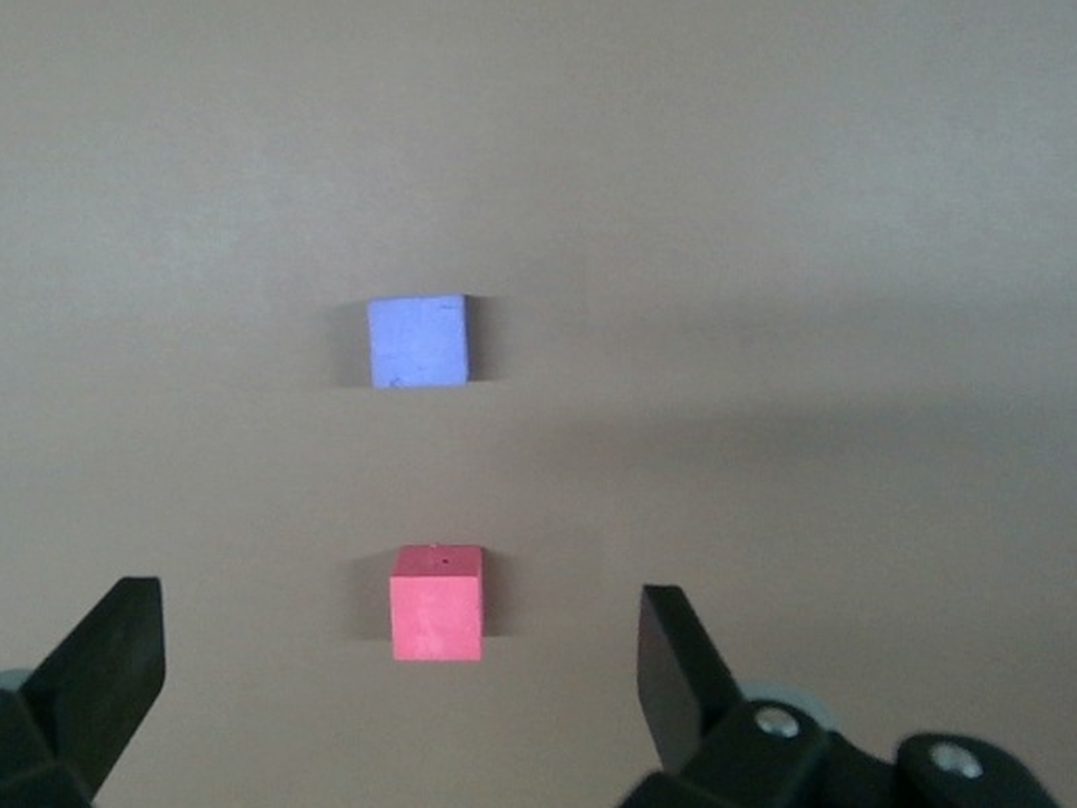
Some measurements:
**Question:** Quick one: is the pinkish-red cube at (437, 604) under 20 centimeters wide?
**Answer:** yep

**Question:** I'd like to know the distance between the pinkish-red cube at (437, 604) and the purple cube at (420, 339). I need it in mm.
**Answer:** Close to 179 millimeters.

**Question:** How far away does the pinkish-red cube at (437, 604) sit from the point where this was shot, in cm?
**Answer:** It's roughly 54.2 centimeters from the lens.

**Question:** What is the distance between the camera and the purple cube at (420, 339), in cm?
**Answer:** Estimated at 52.7 centimeters.

